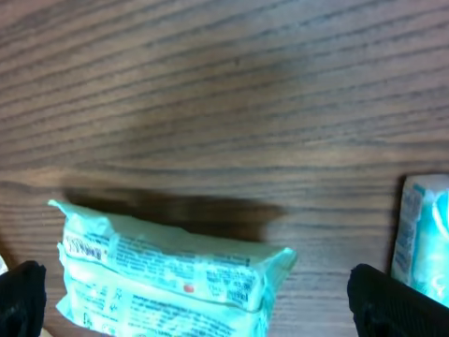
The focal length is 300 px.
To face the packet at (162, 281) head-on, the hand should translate 21 mm to the left and 42 mm down.
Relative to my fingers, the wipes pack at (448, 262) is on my right.
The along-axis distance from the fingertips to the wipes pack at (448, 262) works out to 27 mm.
